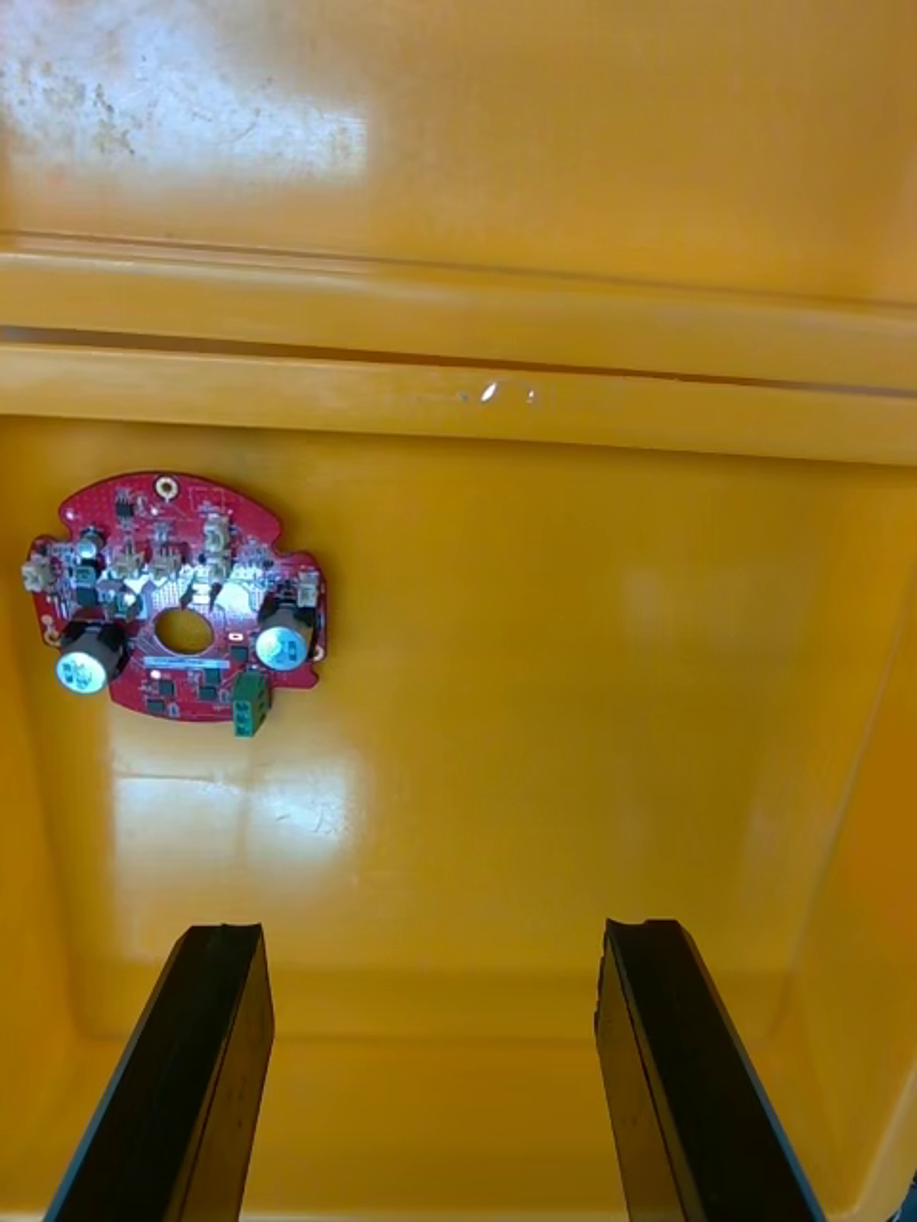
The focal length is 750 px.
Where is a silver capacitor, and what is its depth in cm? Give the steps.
Location: (281, 638)
Endpoints: (263, 620), (305, 662)
Size in pixels = sqrt((305 - 263)^2 + (662 - 620)^2) = 59 px
Real size: about 1.8 cm
Distance from the camera = focal length * real size / size in pixels = 750 * 1.8 / 59 = 22.9 cm
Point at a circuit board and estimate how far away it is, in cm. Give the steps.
Location: (123, 558)
Endpoints: (33, 596), (325, 596)
Size in pixels = 325 - 33 = 292 px
Real size: about 9.0 cm
Distance from the camera = focal length * real size / size in pixels = 750 * 9.0 / 292 = 23.1 cm
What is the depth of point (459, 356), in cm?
15.8
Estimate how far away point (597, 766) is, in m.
0.273
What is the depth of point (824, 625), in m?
0.254
